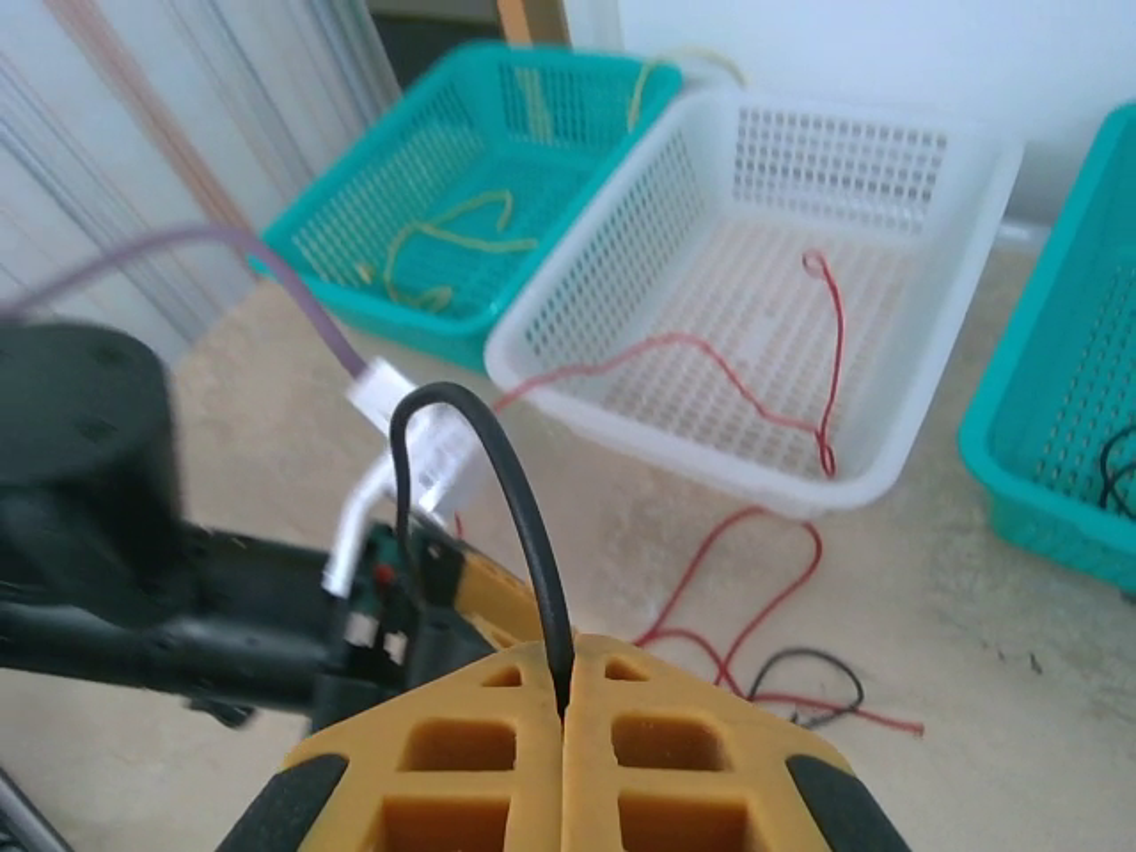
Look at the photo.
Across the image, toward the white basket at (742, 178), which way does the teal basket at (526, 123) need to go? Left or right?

Right.

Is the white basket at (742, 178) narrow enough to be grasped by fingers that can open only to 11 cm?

No.

